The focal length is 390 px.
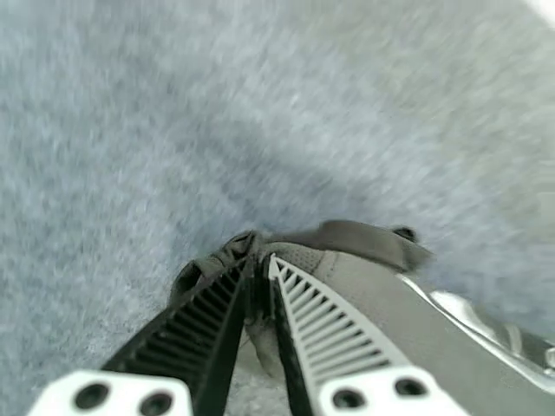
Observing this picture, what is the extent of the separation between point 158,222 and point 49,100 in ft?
0.329

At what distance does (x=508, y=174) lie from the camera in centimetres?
28.6

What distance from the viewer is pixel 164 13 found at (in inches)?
10.48

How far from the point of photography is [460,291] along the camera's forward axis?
26.0 centimetres

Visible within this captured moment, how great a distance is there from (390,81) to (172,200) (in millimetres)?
177

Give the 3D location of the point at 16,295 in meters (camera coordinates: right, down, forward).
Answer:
(-0.143, 0.048, 0.216)

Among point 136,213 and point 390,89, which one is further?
point 390,89

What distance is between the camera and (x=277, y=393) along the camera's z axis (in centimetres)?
22.7

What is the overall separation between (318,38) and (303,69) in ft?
0.093

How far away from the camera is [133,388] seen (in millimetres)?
71

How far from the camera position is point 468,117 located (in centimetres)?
29.0

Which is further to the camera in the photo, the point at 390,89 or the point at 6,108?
the point at 390,89

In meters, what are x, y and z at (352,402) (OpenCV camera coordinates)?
(0.014, 0.036, 0.073)

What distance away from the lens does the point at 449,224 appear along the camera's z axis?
26.9cm

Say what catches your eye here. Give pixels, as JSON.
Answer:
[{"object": "olive shirt", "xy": [348, 247]}]

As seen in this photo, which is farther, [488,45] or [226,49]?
[488,45]

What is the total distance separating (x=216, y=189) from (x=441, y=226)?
154 millimetres

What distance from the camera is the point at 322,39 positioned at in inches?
11.14
